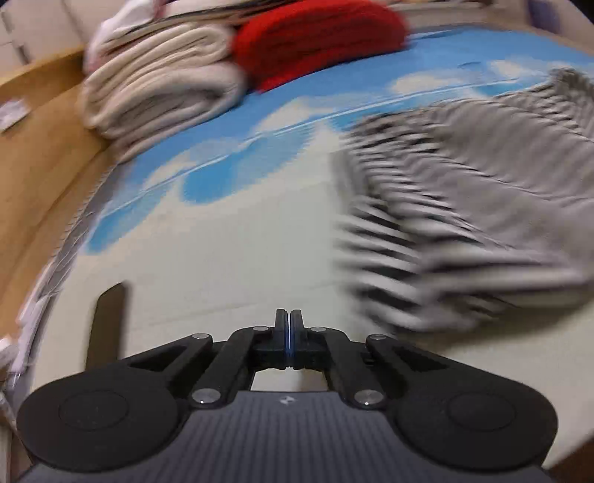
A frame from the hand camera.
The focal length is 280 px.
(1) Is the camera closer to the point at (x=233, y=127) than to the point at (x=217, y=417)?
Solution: no
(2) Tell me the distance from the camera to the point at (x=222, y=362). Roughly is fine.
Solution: 8 centimeters
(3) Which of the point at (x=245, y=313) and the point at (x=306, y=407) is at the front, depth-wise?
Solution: the point at (x=306, y=407)
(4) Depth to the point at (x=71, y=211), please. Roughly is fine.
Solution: 68 centimeters
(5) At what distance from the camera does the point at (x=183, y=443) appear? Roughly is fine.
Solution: 4 centimeters
